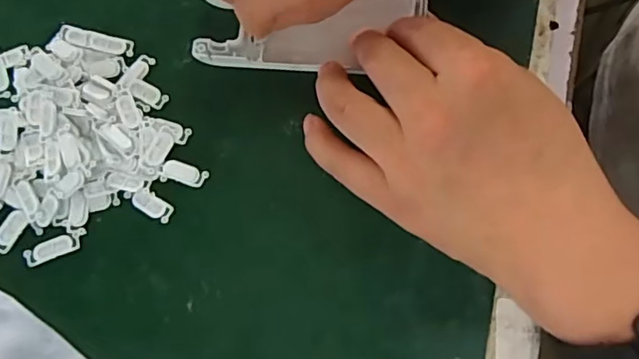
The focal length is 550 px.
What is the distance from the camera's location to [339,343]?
0.229 m

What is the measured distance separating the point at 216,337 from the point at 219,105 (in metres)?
0.103

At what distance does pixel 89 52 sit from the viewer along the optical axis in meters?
0.263

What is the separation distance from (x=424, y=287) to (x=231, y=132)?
110 millimetres

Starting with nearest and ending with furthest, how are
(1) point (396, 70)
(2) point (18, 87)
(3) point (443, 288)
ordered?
(1) point (396, 70) → (3) point (443, 288) → (2) point (18, 87)

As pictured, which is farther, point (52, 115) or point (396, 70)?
point (52, 115)

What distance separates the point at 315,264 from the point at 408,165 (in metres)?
0.070

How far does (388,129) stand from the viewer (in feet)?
0.657

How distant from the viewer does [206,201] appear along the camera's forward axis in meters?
0.246

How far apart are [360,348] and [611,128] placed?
0.228m

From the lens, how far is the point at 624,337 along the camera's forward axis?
18.5 cm

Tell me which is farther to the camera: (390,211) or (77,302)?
(77,302)

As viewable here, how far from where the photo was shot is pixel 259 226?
0.244 m

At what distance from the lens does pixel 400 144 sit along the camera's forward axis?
0.195 meters

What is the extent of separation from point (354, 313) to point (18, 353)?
131 mm

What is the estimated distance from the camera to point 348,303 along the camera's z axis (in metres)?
0.233

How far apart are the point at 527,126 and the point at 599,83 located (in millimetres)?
219

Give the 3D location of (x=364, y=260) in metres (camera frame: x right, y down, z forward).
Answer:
(0.019, 0.035, 0.237)

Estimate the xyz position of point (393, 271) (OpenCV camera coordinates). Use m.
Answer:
(0.032, 0.039, 0.233)

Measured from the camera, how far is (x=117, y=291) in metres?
0.237

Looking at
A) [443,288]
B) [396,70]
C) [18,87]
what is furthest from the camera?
[18,87]

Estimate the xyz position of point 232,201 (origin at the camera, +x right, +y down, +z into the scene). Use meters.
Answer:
(-0.038, 0.010, 0.246)

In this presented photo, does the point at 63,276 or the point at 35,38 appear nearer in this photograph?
the point at 63,276
